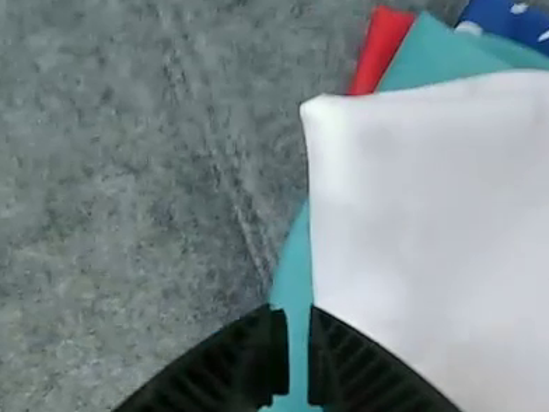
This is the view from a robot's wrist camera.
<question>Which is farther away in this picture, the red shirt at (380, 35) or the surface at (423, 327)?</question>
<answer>The red shirt at (380, 35), it's more distant.</answer>
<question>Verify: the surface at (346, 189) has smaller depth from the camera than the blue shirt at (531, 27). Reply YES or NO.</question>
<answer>YES</answer>
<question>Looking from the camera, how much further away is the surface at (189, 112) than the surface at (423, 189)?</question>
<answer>2.7 in.</answer>
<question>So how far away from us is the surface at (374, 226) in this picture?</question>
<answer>The camera is 6.8 in from the surface at (374, 226).</answer>
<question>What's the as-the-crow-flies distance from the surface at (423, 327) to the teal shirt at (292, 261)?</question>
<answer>1.9 in or so.</answer>
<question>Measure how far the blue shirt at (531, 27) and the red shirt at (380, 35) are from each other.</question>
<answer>Around 2.1 in.</answer>
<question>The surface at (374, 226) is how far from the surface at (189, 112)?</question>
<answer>The distance is about 4.0 in.</answer>
